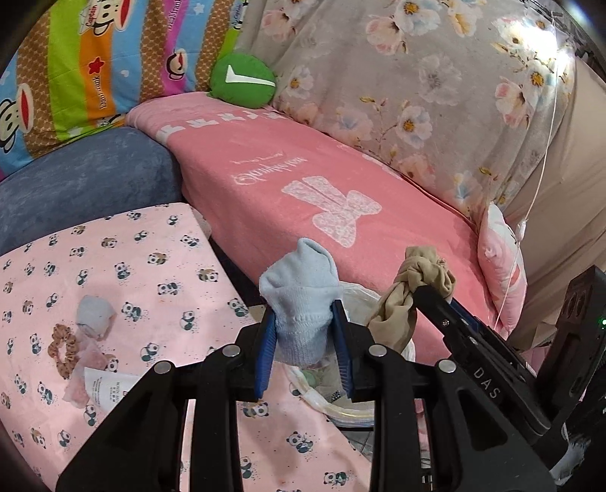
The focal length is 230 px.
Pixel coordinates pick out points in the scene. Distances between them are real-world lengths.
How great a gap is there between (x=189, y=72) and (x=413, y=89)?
979 mm

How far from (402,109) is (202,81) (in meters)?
0.95

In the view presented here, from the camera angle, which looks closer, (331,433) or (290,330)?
(290,330)

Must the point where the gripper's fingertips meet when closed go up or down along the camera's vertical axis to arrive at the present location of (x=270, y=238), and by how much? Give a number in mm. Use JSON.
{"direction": "up", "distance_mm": 51}

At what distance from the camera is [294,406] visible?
0.27 meters

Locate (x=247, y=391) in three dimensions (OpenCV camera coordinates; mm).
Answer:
(-18, 47, 64)

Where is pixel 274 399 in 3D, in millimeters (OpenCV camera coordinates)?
(-41, 211, 267)

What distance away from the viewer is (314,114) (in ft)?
3.35

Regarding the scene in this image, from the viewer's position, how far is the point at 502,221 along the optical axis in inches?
25.12

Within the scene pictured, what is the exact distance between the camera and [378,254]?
0.51m

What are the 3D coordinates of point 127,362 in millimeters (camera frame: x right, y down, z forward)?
(-242, 160, 221)

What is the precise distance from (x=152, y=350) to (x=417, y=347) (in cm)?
50.3

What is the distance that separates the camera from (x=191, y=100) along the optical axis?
2.686 ft

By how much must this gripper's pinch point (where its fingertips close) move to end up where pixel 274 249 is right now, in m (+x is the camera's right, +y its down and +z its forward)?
(-0.065, -0.027, 0.393)

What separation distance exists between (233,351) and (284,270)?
0.192ft

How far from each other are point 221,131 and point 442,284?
2.565 feet

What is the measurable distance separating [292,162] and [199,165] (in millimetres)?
278

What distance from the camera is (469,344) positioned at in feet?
0.30

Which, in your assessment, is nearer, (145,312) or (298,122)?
(145,312)

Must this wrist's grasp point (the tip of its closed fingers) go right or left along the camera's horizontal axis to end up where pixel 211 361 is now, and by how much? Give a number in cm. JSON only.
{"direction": "left", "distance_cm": 3.2}

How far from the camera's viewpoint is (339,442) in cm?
24.2

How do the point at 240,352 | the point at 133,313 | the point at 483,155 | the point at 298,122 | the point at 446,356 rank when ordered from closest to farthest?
the point at 240,352
the point at 133,313
the point at 446,356
the point at 483,155
the point at 298,122

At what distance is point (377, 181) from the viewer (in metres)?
0.80

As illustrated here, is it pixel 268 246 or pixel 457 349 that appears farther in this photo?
pixel 268 246

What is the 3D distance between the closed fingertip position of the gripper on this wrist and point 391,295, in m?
0.07

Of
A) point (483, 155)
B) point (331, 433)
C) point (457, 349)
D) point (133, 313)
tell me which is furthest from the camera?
point (483, 155)

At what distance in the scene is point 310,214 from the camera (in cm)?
51.5
